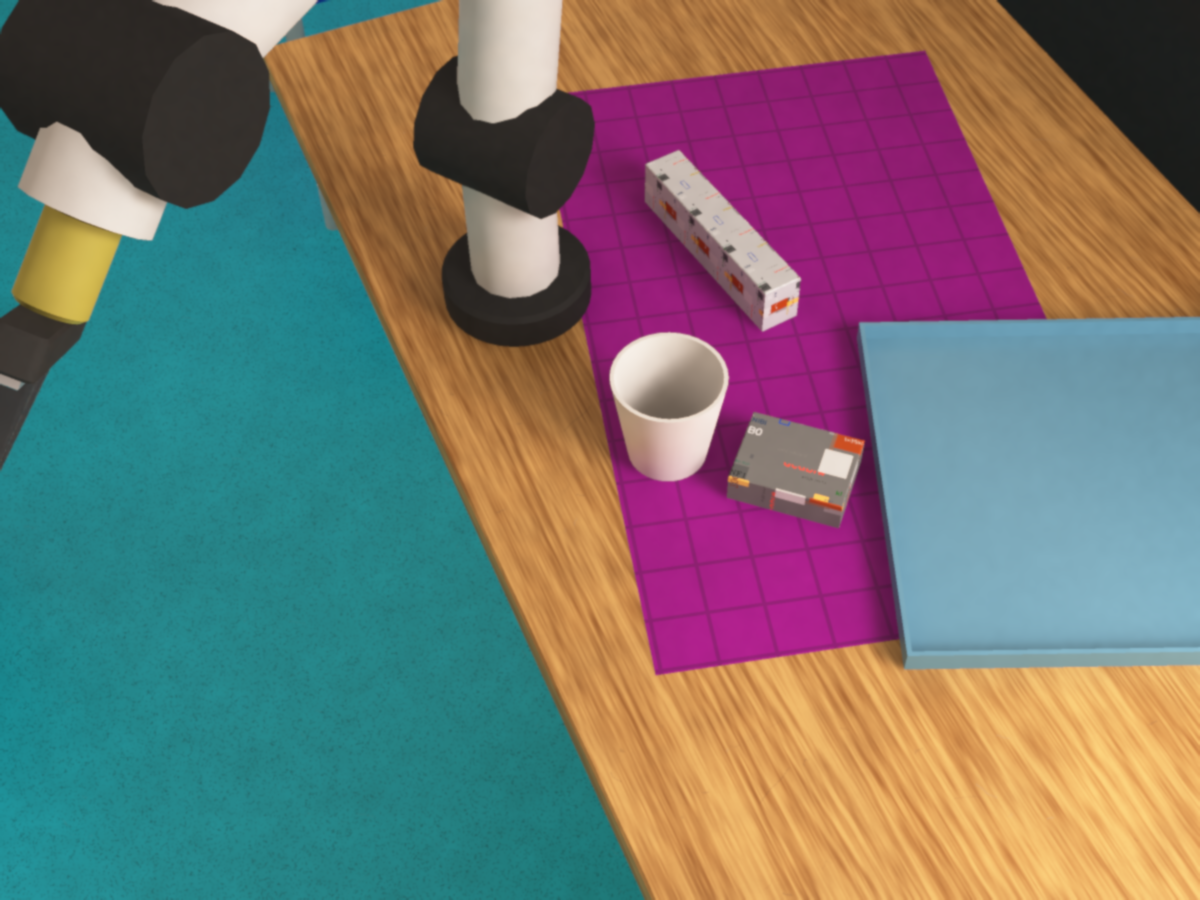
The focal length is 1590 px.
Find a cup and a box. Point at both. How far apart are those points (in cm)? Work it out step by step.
Cup: pixel (668, 392), depth ≈ 122.7 cm
Box: pixel (722, 240), depth ≈ 130.9 cm
Difference across the image ≈ 13.7 cm
Depth difference = 130.9 - 122.7 = 8.2 cm
Straight-line distance = sqrt(difference across the image^2 + depth difference^2) = sqrt(13.7^2 + 8.2^2) = 16.0 cm
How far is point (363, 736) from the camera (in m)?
2.021
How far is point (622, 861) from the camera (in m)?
1.911
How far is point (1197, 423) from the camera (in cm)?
123.5
